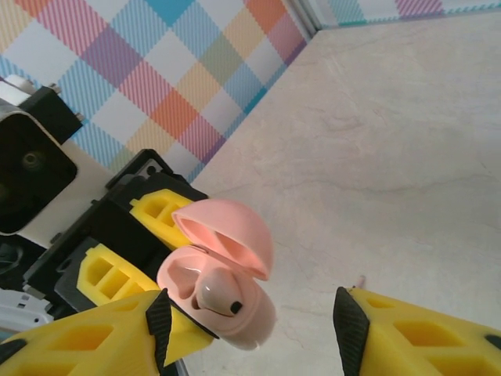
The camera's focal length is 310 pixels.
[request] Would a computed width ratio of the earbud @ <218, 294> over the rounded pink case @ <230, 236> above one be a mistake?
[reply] Yes.
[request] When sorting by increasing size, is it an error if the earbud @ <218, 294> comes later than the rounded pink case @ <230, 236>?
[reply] Yes.
